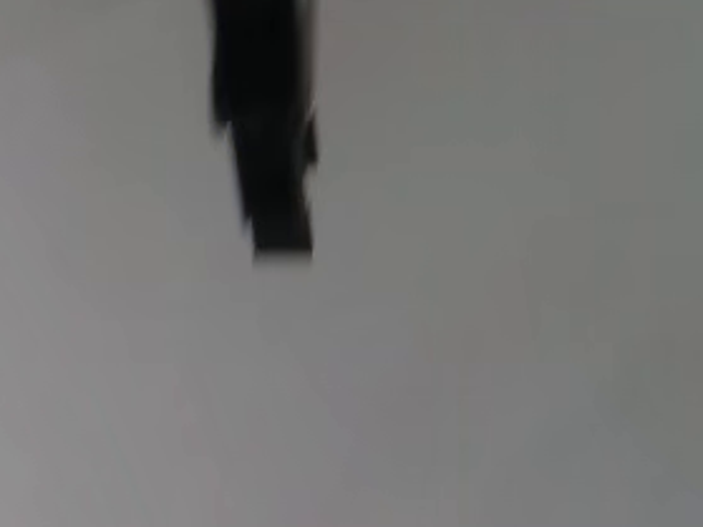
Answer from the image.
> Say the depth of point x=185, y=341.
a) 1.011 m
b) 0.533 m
b
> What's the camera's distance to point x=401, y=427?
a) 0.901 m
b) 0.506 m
b
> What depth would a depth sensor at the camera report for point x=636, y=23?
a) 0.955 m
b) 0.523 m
b
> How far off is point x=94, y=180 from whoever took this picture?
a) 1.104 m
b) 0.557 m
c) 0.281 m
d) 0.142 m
b
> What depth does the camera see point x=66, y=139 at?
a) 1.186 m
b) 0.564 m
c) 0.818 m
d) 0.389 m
b
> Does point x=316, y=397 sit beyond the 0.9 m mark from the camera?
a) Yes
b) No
b
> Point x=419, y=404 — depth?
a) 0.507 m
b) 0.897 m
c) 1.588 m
a
